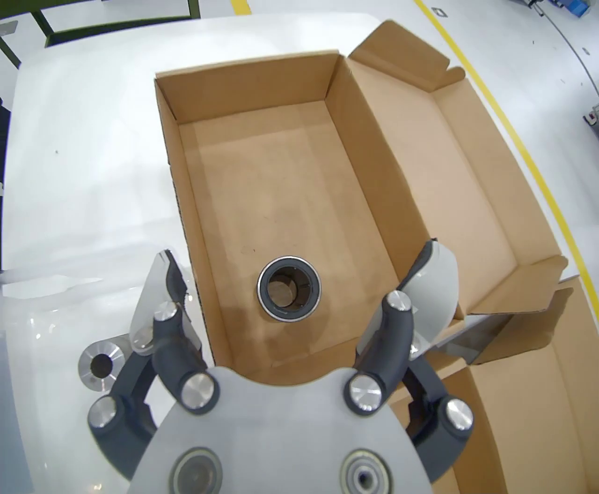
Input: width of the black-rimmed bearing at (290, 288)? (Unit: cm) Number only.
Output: 5.0
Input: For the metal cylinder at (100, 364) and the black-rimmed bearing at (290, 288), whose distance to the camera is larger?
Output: black-rimmed bearing
